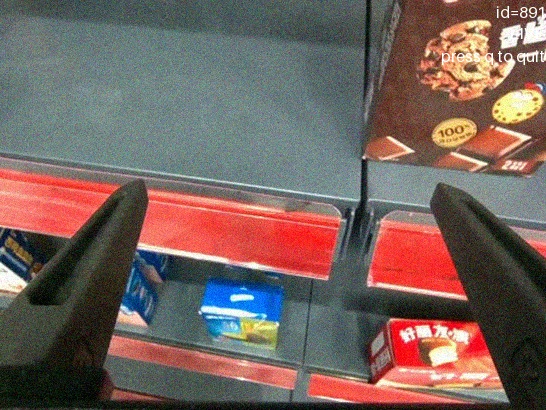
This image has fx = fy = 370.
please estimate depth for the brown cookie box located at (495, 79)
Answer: About 0.159 meters.
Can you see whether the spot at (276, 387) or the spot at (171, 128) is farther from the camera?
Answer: The spot at (276, 387).
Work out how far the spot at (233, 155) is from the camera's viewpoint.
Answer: About 0.214 meters.
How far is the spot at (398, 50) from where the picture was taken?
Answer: About 0.155 meters.
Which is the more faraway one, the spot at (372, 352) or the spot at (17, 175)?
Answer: The spot at (372, 352).
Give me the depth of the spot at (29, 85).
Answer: About 0.249 meters.
